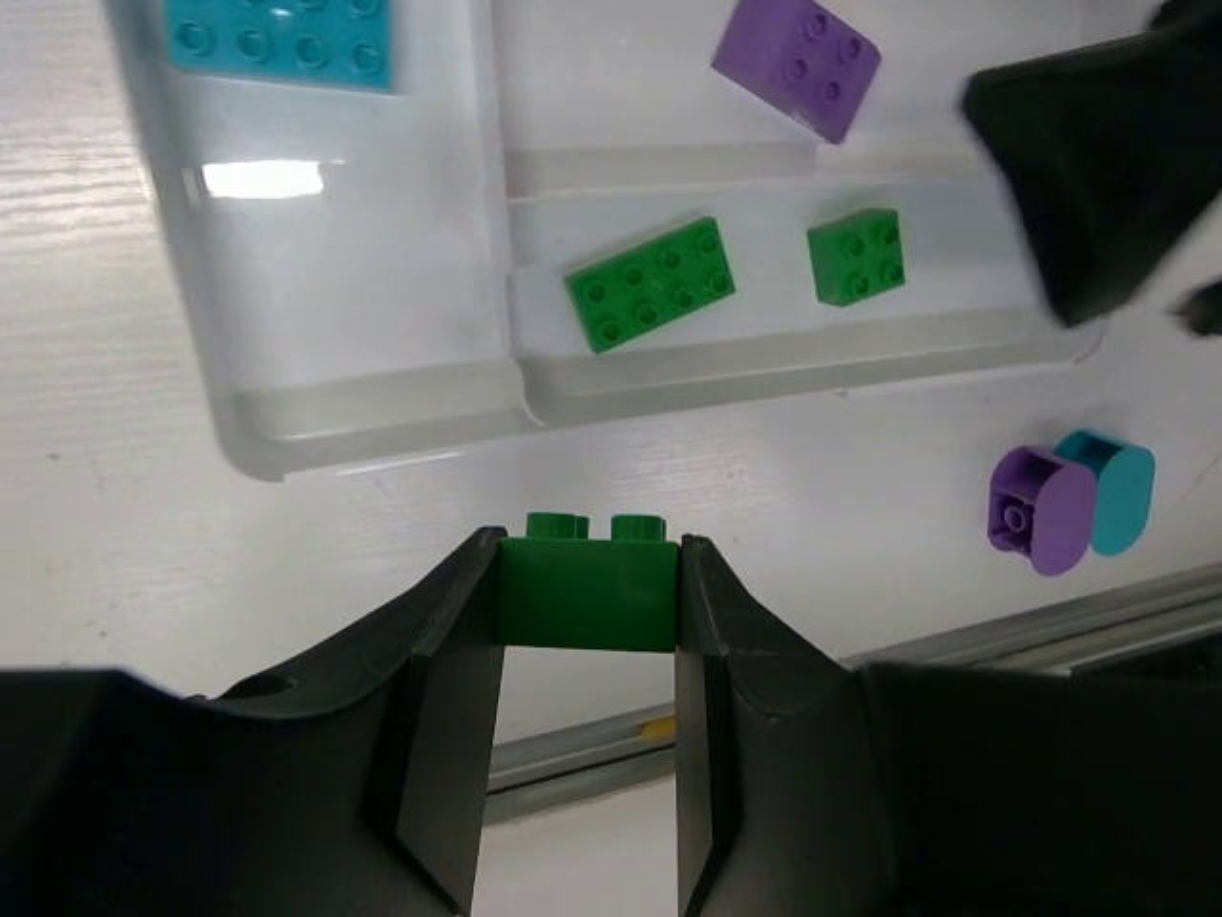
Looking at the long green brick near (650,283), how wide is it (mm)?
Something like 32 mm.
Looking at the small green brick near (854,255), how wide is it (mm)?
Something like 37 mm.
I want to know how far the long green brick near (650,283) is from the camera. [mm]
291 mm, roughly.
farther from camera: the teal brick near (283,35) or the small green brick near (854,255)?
The small green brick is deeper.
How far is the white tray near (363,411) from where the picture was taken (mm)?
287 mm, roughly.
